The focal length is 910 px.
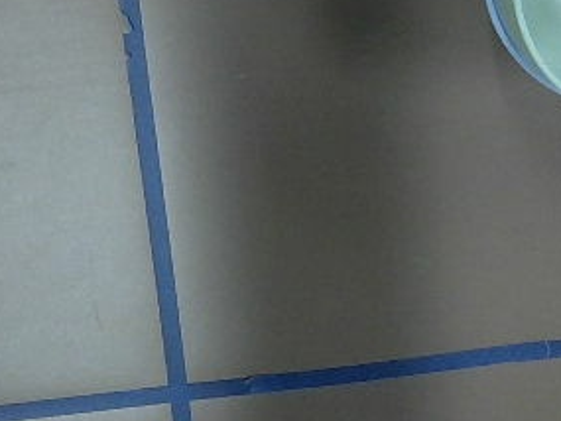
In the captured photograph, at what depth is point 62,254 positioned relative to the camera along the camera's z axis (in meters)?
0.464

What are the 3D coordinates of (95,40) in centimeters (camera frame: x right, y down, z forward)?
(-9.0, -8.3, 43.3)

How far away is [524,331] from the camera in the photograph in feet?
1.632

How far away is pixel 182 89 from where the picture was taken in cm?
44.4

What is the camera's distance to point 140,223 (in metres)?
0.463

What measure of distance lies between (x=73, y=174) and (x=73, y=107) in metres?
0.034

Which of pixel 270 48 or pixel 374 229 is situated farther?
pixel 374 229

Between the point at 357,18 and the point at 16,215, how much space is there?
0.644 ft

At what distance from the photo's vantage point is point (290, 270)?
0.477 m

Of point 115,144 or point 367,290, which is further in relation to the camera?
point 367,290

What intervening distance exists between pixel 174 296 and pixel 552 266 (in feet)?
0.642

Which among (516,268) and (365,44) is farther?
(516,268)

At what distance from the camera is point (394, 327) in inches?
19.33

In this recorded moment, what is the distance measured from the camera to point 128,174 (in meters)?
0.455

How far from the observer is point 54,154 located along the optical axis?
44.8 cm

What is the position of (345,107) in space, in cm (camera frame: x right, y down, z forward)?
(3.2, -5.1, 45.4)

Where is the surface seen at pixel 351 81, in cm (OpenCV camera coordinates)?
(3.5, -6.4, 45.0)

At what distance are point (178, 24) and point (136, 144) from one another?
64 millimetres

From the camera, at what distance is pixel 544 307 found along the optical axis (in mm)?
495

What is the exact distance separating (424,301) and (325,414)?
8.0 cm

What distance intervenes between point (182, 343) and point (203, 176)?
0.298 feet
